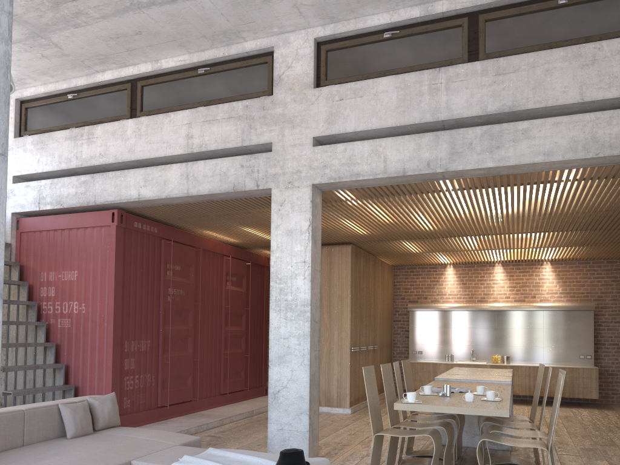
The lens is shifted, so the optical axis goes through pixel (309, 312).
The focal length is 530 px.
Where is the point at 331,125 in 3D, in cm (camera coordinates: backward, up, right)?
(-615, 216, 25)

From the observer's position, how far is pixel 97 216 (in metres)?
7.49

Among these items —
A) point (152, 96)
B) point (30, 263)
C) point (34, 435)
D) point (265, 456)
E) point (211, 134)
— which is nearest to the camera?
point (265, 456)

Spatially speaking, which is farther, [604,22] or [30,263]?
[30,263]

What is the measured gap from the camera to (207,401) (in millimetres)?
9551

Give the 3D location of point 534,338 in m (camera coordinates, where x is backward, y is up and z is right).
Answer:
(-12.14, -0.60, 5.14)

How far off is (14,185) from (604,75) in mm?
7819

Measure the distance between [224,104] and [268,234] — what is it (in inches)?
121

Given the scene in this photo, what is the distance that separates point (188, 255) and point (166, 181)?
2.16 metres

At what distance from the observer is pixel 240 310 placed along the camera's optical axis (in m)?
10.7

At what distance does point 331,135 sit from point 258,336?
19.9 ft

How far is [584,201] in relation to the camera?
6839 mm

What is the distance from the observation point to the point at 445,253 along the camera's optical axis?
1151 cm

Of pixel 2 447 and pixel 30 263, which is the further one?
pixel 30 263

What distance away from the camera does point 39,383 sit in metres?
7.64

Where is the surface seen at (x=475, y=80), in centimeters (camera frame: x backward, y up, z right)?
(-557, 243, 174)

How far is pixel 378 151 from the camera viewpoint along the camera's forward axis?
5.93 meters

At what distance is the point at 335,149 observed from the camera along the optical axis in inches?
241

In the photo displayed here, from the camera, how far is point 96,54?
6.96 meters

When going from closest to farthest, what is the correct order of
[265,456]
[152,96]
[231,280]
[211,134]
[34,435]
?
[265,456] → [34,435] → [211,134] → [152,96] → [231,280]

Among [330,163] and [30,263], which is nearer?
[330,163]

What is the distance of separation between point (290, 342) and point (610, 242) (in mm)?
7004

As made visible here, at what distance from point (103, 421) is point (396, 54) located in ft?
16.8
